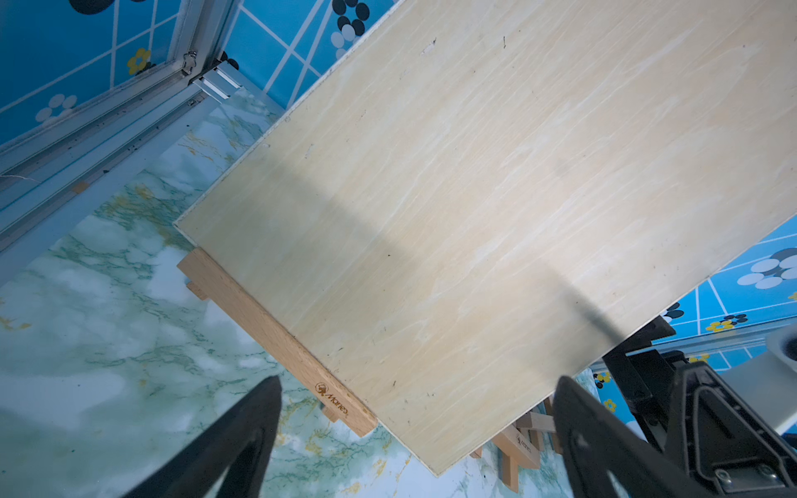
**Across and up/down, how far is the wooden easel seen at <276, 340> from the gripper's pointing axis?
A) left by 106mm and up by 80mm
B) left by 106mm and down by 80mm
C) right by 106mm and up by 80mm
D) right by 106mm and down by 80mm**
B

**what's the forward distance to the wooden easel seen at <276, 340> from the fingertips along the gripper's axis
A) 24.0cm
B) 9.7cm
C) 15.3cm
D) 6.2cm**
B

